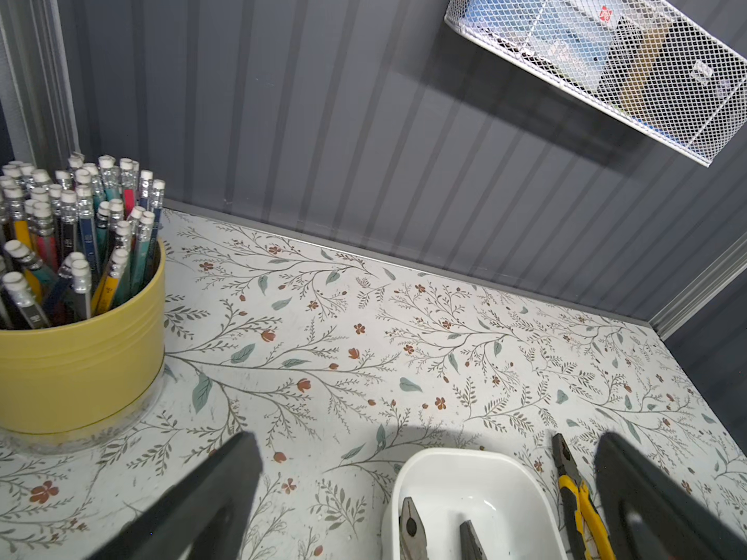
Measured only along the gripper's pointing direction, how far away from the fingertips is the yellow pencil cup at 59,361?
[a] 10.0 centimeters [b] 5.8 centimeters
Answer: [a]
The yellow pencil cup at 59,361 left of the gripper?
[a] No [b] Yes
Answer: [b]
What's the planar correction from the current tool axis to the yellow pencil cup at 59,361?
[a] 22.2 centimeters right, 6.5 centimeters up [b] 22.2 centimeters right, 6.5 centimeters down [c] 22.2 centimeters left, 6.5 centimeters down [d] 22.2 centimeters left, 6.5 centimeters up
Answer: [c]
